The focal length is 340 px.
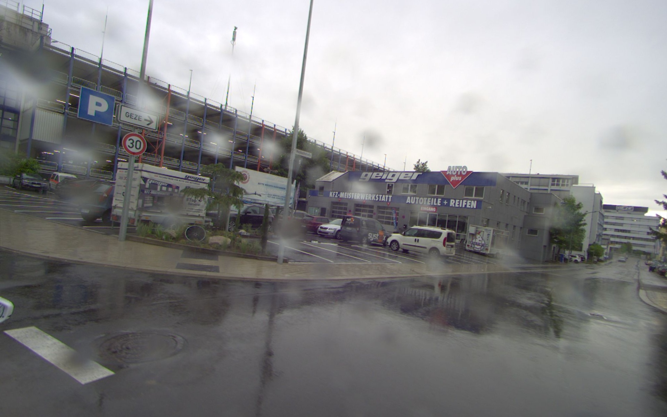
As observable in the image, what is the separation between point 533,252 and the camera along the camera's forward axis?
1972 inches

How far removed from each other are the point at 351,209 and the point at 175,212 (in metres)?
38.8

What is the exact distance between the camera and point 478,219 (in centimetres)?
3765

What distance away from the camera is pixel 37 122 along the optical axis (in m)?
35.2

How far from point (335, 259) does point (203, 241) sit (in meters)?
4.93

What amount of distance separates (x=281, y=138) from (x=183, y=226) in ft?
175

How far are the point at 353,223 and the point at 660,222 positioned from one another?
71.6 ft

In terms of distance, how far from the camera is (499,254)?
35656 millimetres

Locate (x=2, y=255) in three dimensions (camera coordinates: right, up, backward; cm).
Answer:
(-631, -69, -651)

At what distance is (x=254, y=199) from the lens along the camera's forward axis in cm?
1564

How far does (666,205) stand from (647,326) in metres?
20.8

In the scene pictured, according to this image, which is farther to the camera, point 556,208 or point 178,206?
point 556,208

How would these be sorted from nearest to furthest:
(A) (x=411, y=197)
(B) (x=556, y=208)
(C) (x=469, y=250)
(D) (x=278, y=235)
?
(D) (x=278, y=235)
(C) (x=469, y=250)
(A) (x=411, y=197)
(B) (x=556, y=208)

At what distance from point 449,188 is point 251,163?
102 feet

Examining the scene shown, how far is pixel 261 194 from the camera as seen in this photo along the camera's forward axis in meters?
15.9

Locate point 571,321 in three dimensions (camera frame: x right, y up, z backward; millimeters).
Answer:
(5284, -2235, -7661)

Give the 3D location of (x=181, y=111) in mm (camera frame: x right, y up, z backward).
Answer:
(-4412, 2961, -9872)

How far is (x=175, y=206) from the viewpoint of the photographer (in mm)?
11627

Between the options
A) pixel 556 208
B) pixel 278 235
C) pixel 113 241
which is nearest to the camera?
pixel 113 241

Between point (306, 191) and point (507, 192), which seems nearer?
point (507, 192)

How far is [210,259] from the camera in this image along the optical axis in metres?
8.88

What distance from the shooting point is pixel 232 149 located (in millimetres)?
52926

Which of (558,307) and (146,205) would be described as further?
(146,205)
